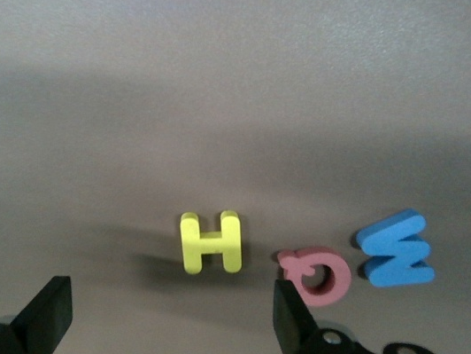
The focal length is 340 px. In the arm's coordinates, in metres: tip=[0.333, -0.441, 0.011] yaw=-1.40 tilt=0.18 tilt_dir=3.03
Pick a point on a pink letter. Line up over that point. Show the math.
Pink letter: pixel (297, 263)
Where the gripper would land: (177, 269)
Error right in the image ≈ 0.062 m
Error up in the image ≈ 0.009 m
Image right, in the arm's axes = (cos(yaw), sin(yaw)) = (cos(-1.40), sin(-1.40)) = (0.170, -0.985)
Image up, in the arm's axes = (-sin(yaw), cos(yaw)) = (0.985, 0.170)
Move = error right × image right + error up × image up = 0.062 × (0.170, -0.985) + 0.009 × (0.985, 0.170) = (0.019, -0.060) m
Goal = tip + move = (0.333, -0.441) + (0.019, -0.060) = (0.352, -0.501) m
Length of the move = √(0.019² + (-0.060)²) = 0.063 m
Lined up before moving (within 0.02 m)? 0.063 ≥ 0.02, so no
